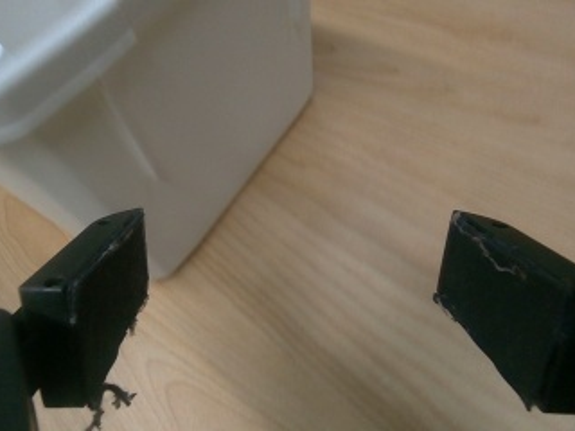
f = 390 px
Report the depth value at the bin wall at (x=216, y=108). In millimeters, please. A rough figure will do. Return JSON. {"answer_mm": 166}
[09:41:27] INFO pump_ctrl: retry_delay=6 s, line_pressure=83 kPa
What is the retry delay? 6 s
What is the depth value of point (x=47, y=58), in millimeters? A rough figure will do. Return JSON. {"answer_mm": 94}
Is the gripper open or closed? Open
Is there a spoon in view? No, there's no spoon.
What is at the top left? It is a white plastic bin.
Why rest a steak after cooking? Resting helps the meat hold on to its juices when it is cut.
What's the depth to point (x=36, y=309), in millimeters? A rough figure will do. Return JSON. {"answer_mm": 60}
